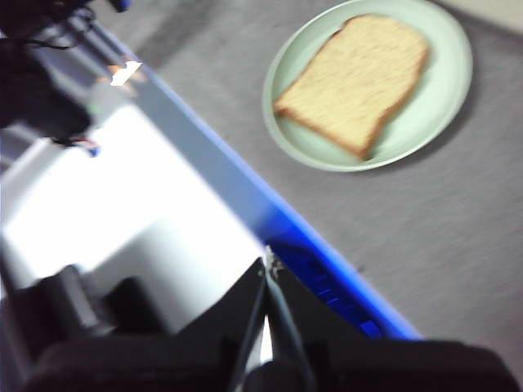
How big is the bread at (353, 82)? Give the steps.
True span ≈ 14.3 cm
Opposite edges: (319, 132), (397, 20)
Span in the image = √((397 − 319)² + (132 − 20)²) = 136 px
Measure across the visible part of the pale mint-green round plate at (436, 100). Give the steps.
True span ≈ 21.4 cm
Opposite edges: (265, 85), (469, 85)
Span in the image = 469 − 265 = 204 px
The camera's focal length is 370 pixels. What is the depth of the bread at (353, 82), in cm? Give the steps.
Distance from the camera = focal length × true span / span in the image = 370 × 14.3 / 136 = 38.9 cm
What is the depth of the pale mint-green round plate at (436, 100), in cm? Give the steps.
Distance from the camera = focal length × true span / span in the image = 370 × 21.4 / 204 = 38.8 cm
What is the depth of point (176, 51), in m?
0.513
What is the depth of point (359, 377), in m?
0.053
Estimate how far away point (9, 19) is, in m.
0.360
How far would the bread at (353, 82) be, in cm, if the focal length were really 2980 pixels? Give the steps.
Distance from the camera = focal length × true span / span in the image = 2980 × 14.3 / 136 = 313.3 cm
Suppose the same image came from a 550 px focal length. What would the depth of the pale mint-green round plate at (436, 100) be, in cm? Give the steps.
Distance from the camera = focal length × true span / span in the image = 550 × 21.4 / 204 = 57.7 cm
